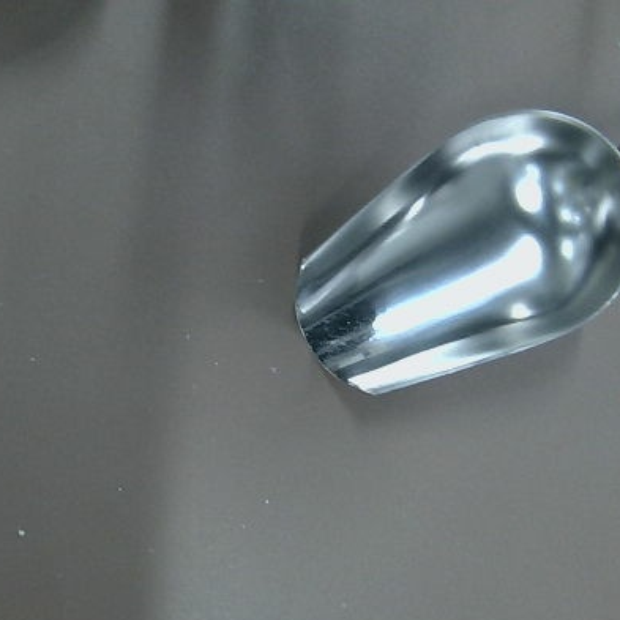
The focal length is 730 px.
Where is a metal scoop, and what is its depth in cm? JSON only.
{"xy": [499, 245], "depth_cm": 31.8}
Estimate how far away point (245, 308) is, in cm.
34.6
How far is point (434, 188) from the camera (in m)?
0.31
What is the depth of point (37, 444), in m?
0.35
